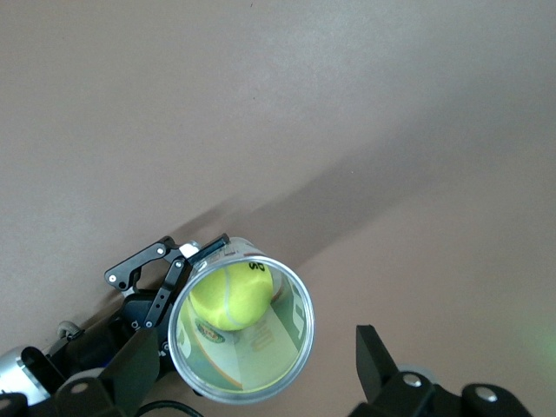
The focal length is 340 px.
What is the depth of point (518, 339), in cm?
44.5
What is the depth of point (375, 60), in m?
0.37
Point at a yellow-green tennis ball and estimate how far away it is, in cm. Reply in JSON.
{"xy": [232, 297], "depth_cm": 24.1}
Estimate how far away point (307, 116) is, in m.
0.37
